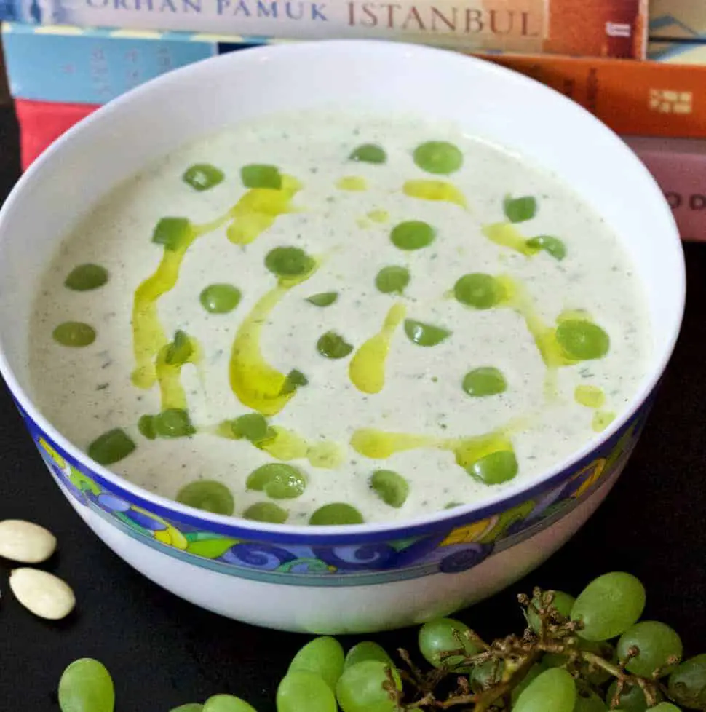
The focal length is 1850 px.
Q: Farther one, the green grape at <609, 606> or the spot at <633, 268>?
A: The spot at <633, 268>.
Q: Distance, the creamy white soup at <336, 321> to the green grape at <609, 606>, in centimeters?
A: 12.5 cm.
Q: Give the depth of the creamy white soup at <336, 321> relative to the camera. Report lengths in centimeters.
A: 55.6 cm.
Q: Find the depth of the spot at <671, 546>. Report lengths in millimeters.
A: 557 mm.
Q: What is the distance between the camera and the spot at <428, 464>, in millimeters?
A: 517 mm.
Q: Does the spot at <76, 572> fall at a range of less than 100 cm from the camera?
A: Yes.
